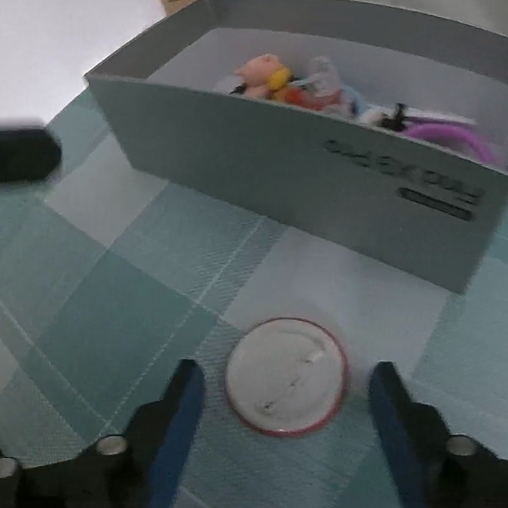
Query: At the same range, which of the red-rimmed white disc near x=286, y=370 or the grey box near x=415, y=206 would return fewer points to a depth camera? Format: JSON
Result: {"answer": "the red-rimmed white disc"}
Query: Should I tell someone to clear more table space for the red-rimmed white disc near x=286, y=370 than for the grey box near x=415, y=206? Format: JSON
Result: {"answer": "no"}
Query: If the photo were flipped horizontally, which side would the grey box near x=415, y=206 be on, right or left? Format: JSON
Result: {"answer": "left"}
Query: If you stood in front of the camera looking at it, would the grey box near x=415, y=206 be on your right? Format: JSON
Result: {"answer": "no"}
